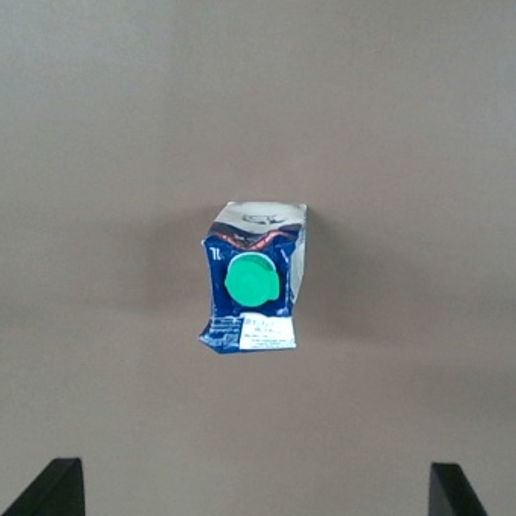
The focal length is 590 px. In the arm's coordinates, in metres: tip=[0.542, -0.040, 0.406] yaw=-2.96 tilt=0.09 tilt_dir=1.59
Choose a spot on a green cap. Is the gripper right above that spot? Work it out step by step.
Green cap: at (252, 283)
Spot straight below the gripper: (285, 292)
Gap right in the image ≈ -0.020 m
Gap up in the image ≈ 0.007 m
Image right, in the arm's axes = (cos(yaw), sin(yaw)) = (cos(-2.96), sin(-2.96)) = (-0.984, -0.181)
Image up, in the arm's axes = (-sin(yaw), cos(yaw)) = (0.181, -0.984)
Move = gap right × image right + gap up × image up = -0.020 × (-0.984, -0.181) + 0.007 × (0.181, -0.984) = (0.021, -0.003) m
Target = tip + move = (0.542, -0.040) + (0.021, -0.003) = (0.563, -0.043) m
Length of the move = √(0.021² + (-0.003)²) = 0.021 m
Lined up (within 0.02 m)? 0.021 ≥ 0.02, so no
